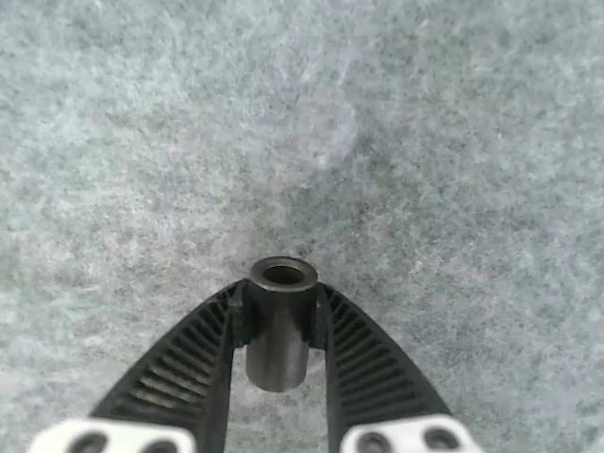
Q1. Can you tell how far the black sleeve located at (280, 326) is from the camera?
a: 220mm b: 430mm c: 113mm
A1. c

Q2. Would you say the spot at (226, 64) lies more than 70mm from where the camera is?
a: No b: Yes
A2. b

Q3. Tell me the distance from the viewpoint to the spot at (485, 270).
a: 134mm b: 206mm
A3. a

